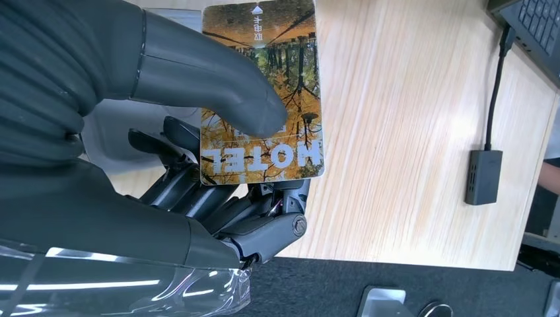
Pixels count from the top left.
lens-to-spot at pixel (x=307, y=20) distance ... 11.9cm
the spot at pixel (x=138, y=175) to the hotel card at pixel (x=300, y=99) straight line ... 14.1cm
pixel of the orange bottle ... Not found
